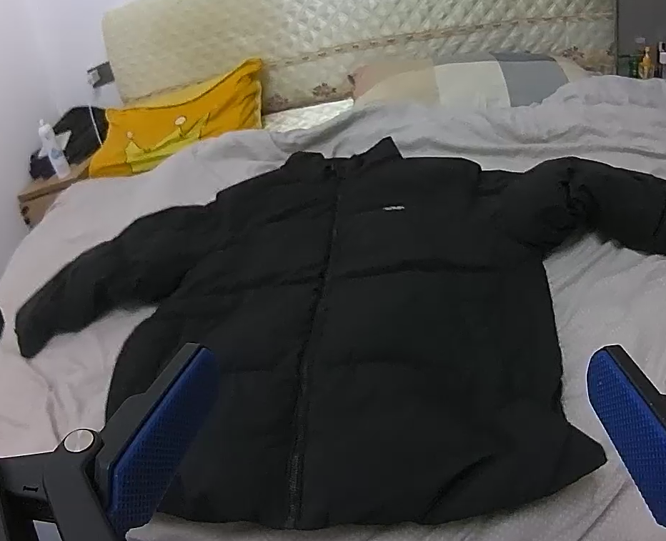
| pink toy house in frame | no |
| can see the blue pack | no |
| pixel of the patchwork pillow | 475,80 |
